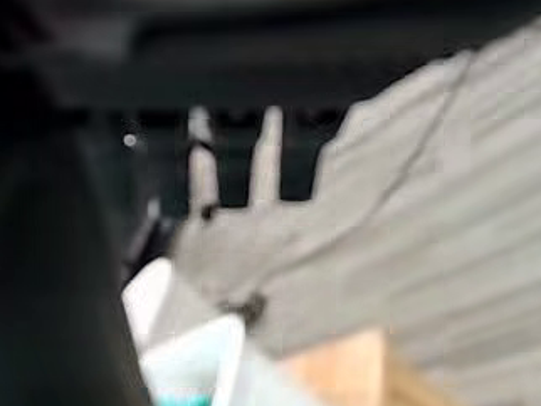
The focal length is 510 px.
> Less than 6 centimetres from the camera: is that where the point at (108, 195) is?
No
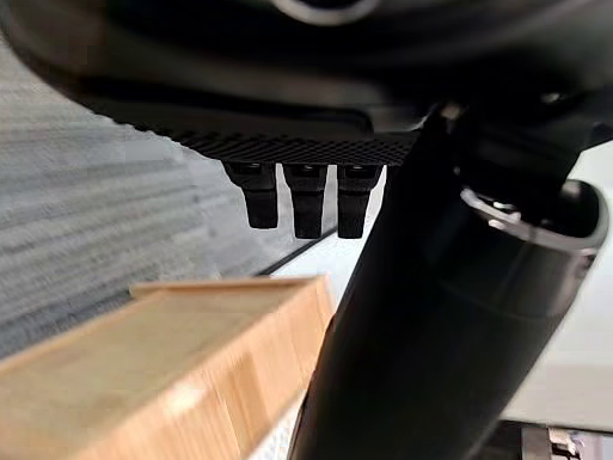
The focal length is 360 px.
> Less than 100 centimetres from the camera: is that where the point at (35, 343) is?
Yes
